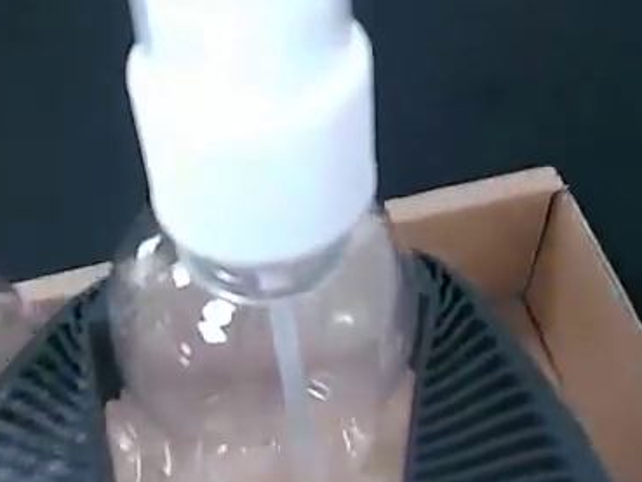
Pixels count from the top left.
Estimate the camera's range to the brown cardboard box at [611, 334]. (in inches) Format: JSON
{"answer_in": 6.6}
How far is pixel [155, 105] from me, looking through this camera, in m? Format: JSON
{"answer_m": 0.077}
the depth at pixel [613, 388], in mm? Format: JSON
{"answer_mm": 171}
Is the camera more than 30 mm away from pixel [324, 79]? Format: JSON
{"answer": true}
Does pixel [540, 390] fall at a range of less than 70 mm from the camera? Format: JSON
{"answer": false}
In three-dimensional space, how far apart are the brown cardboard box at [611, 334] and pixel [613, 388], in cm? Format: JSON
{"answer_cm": 1.3}
